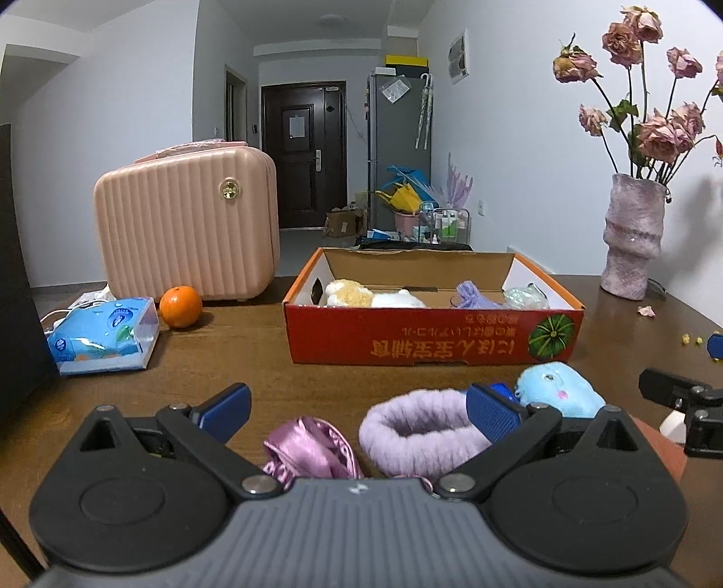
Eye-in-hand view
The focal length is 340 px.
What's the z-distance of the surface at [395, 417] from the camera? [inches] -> 8.3 inches or so.
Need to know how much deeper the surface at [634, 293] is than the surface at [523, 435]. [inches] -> Depth difference is 17.2 inches.
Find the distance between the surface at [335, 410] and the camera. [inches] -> Looks like 11.6 inches.
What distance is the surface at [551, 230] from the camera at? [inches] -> It's 45.6 inches away.
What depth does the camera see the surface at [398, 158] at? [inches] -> Roughly 112.3 inches from the viewpoint.
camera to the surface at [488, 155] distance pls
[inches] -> Around 65.5 inches.
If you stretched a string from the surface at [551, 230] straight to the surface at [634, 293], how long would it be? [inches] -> Around 28.6 inches, point to point.
